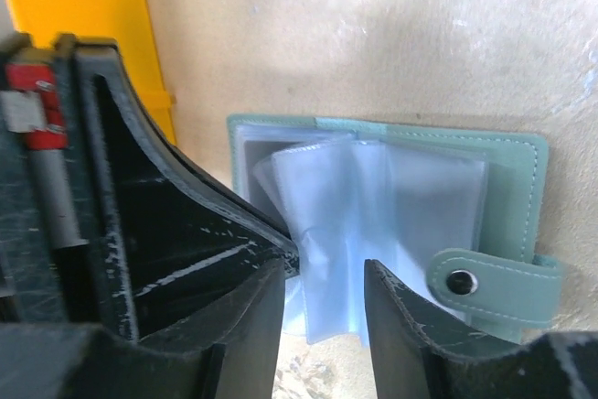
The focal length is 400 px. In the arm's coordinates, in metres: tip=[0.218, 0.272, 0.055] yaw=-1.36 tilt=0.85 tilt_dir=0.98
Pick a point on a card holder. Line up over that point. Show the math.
Card holder: at (509, 305)
Where the gripper would land: (370, 247)
Gap right in the picture: about 0.063 m
Gap up in the picture: about 0.001 m
Picture right, in the arm's axes = (cos(yaw), sin(yaw)) = (cos(-1.36), sin(-1.36)) = (0.209, -0.978)
Picture up, in the arm's axes = (-sin(yaw), cos(yaw)) = (0.978, 0.209)
Move = gap right * picture right + gap up * picture up = 0.063 * (0.209, -0.978) + 0.001 * (0.978, 0.209) = (0.014, -0.061) m
New position = tip + move = (0.218, 0.272) + (0.014, -0.061) = (0.232, 0.211) m
Length of the move = sqrt(0.014^2 + (-0.061)^2) = 0.063 m
Lined up to begin with (within 0.02 m)? 0.063 >= 0.02, so no
